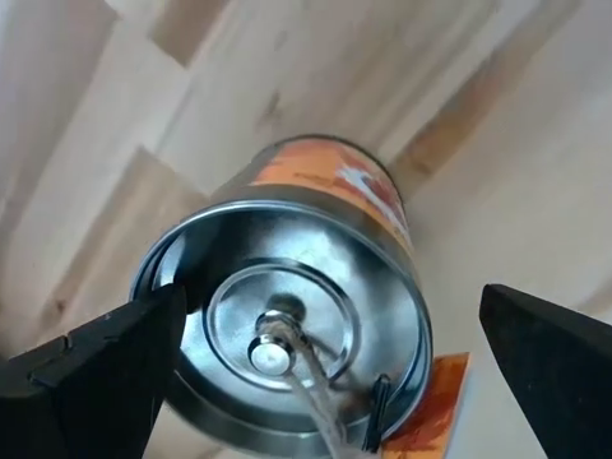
the surface at (7, 360) camera depth (cm): 24
3D dist the surface at (7, 360) to the surface at (564, 293) (cm): 30
3D dist the surface at (571, 325) to the surface at (83, 138) (cm): 19
est. distance the surface at (545, 287) to the surface at (82, 82) (cm): 22
camera depth of the surface at (82, 82) (cm): 17
the surface at (83, 138) depth (from camera) (cm): 18
the surface at (7, 247) camera distance (cm): 21
